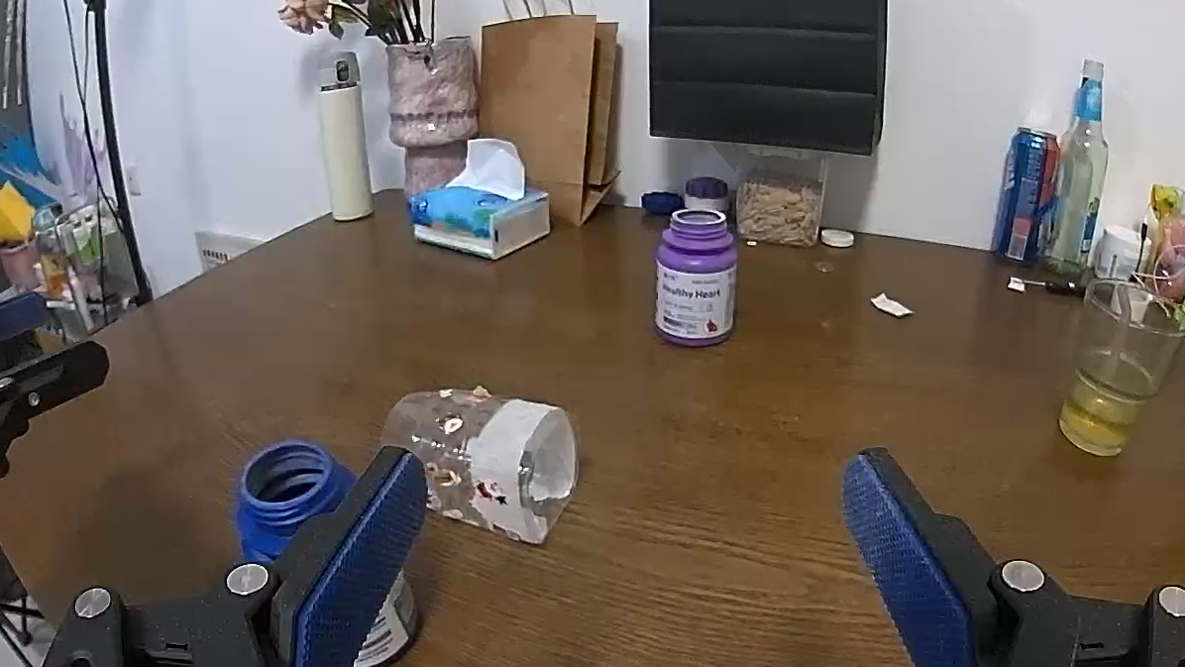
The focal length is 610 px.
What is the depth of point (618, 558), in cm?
28.7
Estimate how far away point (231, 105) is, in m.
1.067
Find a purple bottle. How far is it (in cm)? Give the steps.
Location: (697, 281)
Edge pixels: (654, 270), (738, 272)
Apparent size = √((738 - 654)² + (272 - 270)²) = 84 px
True size ≈ 6.5 cm
Distance from the camera = focal length · true size / apparent size = 610 · 6.5 / 84 = 47.2 cm
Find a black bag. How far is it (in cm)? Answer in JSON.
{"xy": [769, 4], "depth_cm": 57.2}
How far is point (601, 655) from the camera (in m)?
0.232
